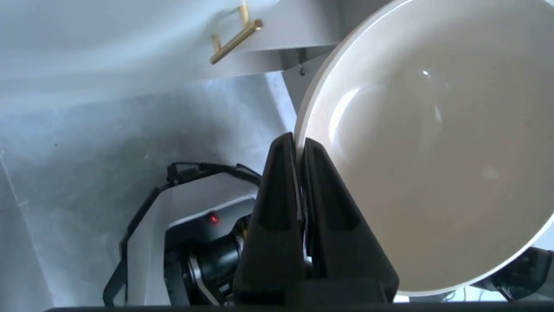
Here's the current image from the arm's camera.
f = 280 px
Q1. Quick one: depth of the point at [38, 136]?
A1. 70.1 centimetres

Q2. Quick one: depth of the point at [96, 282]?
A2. 80.4 centimetres

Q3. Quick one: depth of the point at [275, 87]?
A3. 105.4 centimetres

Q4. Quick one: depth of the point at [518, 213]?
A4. 16.8 centimetres

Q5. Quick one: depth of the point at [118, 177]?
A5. 80.6 centimetres

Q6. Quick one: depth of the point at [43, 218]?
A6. 72.3 centimetres

